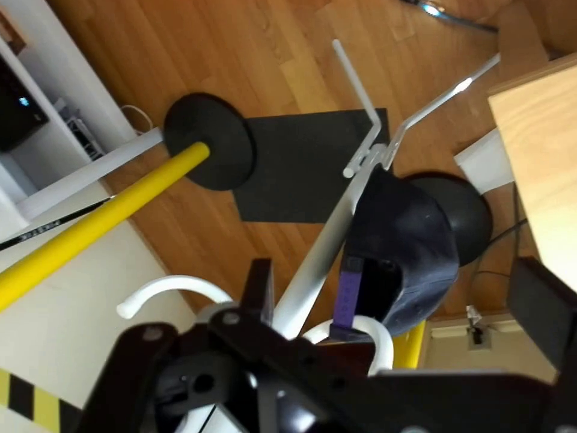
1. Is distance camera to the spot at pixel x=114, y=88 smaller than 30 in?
No
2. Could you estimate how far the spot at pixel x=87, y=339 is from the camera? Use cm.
Roughly 168.4 cm.
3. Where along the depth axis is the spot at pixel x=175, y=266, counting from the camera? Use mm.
Roughly 2057 mm.
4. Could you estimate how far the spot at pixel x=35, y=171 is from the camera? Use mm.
Roughly 1532 mm from the viewpoint.
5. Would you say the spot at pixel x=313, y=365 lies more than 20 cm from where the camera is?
No
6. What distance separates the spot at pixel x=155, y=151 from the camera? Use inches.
I'd say 68.5 in.
